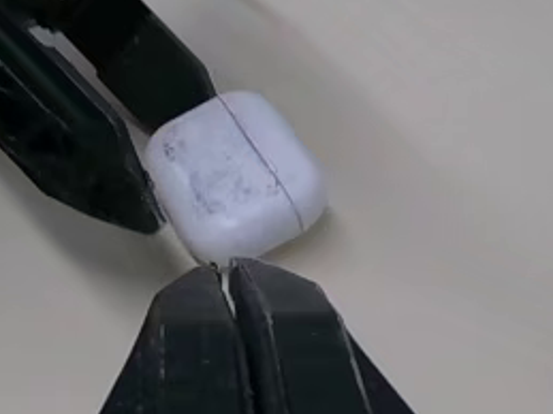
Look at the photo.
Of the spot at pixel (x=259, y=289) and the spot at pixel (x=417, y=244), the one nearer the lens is the spot at pixel (x=259, y=289).
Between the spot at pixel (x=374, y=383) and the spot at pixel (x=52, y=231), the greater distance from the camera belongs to the spot at pixel (x=52, y=231).
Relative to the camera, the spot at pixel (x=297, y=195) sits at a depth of 0.239 metres.
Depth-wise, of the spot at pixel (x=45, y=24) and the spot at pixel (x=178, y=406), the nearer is the spot at pixel (x=178, y=406).
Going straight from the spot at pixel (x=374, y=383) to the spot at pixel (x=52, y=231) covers 0.176 metres.
